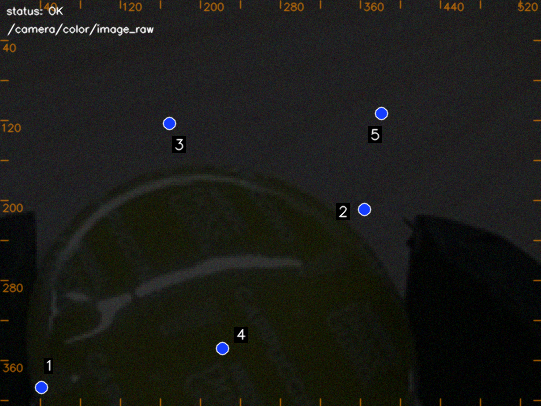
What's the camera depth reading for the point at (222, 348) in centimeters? 8.1 cm.
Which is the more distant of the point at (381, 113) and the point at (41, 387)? The point at (381, 113).
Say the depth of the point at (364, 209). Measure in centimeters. 15.4 cm.
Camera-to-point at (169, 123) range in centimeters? 15.6 cm.
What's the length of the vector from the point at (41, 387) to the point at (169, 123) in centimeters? 8.9 cm.
